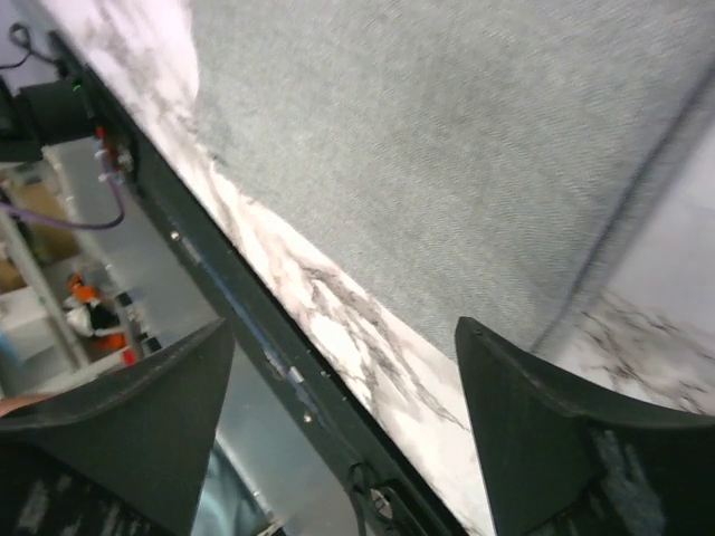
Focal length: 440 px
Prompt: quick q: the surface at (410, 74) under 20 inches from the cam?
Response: Yep

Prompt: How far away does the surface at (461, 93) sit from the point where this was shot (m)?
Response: About 0.156 metres from the camera.

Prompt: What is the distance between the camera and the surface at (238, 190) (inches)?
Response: 12.7 inches, roughly.

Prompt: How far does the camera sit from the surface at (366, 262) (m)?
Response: Roughly 0.243 metres.

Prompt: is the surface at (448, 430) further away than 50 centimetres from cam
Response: Nope

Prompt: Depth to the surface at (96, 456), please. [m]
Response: Looks like 0.073 metres.

